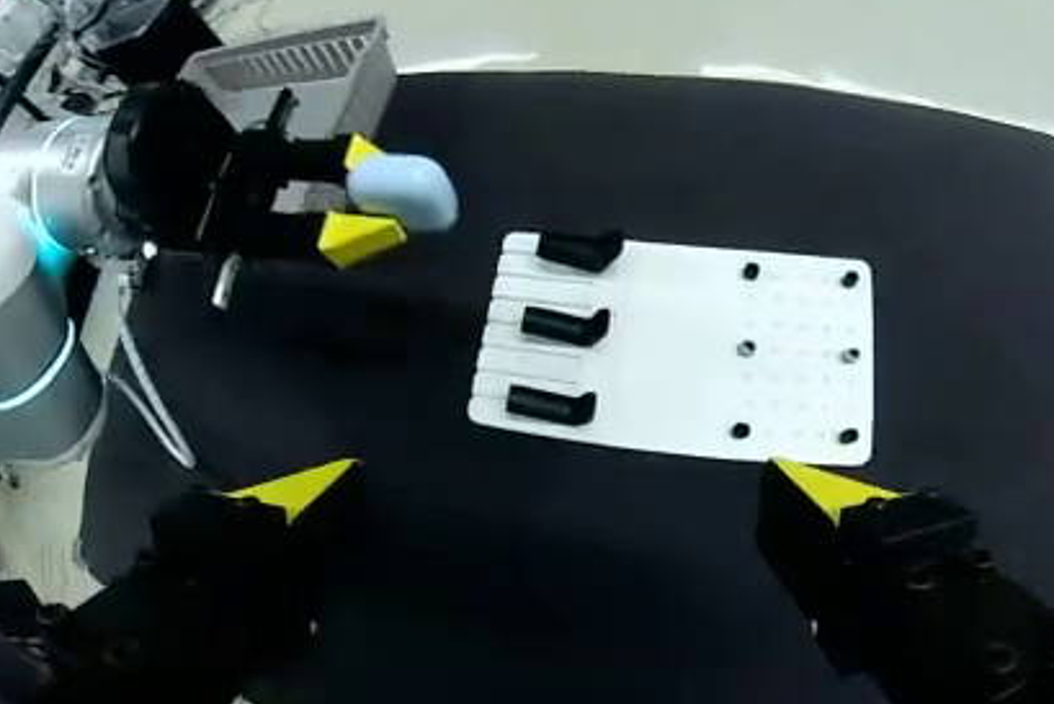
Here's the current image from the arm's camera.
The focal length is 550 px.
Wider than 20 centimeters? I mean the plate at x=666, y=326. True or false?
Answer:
false
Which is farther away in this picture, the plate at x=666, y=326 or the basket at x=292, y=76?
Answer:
the basket
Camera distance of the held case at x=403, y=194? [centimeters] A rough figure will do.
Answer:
24 centimeters
